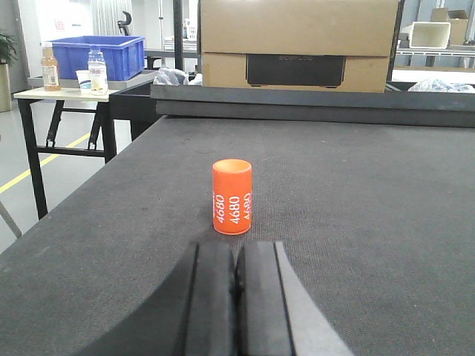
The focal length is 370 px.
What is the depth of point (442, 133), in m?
0.848
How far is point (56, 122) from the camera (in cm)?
154.8
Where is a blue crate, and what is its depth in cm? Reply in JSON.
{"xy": [127, 58], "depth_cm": 160.5}
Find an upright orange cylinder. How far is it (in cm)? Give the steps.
Pixel: (231, 197)
Edges: (232, 159), (232, 234)
Size in pixels = 234 − 159 = 75 px
True size ≈ 8.8 cm
Distance = focal length × true size / size in pixels = 370 × 8.8 / 75 = 43.4 cm
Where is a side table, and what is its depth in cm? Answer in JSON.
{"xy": [63, 96], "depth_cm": 140.7}
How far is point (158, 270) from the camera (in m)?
0.366
